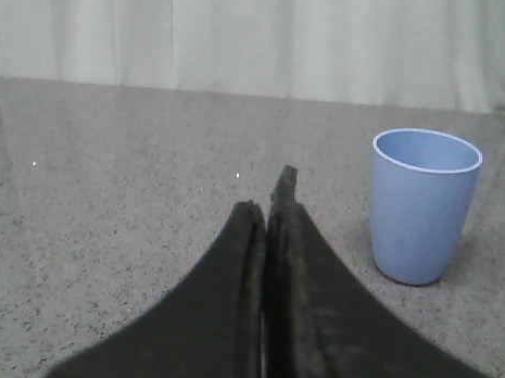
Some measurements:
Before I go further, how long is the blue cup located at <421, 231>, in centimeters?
approx. 12.0 cm

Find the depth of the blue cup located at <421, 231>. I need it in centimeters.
approx. 38.3 cm

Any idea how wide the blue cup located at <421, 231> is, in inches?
approx. 2.7 in

